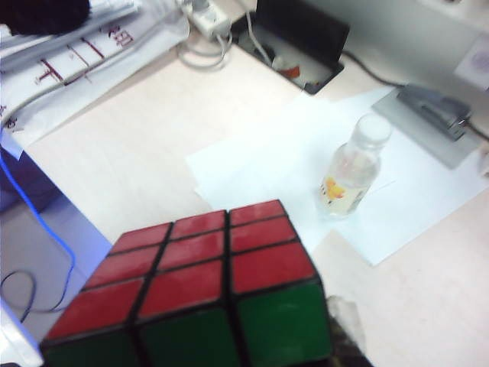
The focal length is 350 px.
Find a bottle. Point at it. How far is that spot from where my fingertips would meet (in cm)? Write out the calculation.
Where the fingertips would meet: at (216, 317), depth ≈ 9.6 cm
Bottle: at (350, 176), depth ≈ 45.6 cm
Forward = object depth − fingertip depth = 45.6 − 9.6 = 36.0 cm
Right of the fingertips ≈ 14.2 cm
Down from the fingertips ≈ -4.5 cm
Straight-line distance = √(forward² + right² + down²) = √(36.0² + 14.2² + (-4.5)²) = 39.0 cm
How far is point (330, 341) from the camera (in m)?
0.074
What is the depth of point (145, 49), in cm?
69.7
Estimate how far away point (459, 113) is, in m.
0.601
